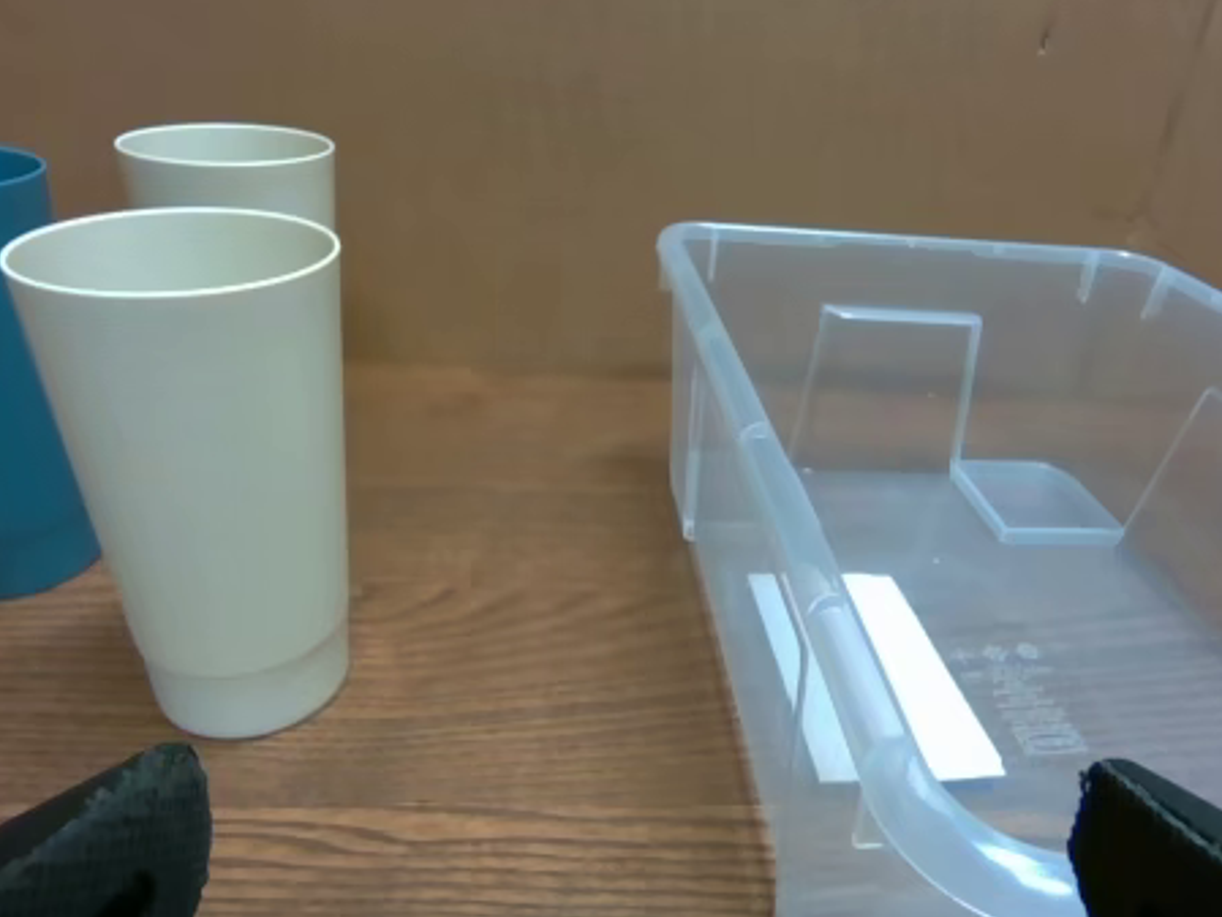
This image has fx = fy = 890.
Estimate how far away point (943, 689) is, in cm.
35.6
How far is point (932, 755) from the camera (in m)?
0.32
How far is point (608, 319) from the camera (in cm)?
60.1
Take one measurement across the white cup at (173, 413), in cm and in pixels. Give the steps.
Physical size ≈ 17.6 cm
Opposite edges: (168, 211), (183, 728)
Size in the image = √((183 − 168)² + (728 − 211)²) = 517 px
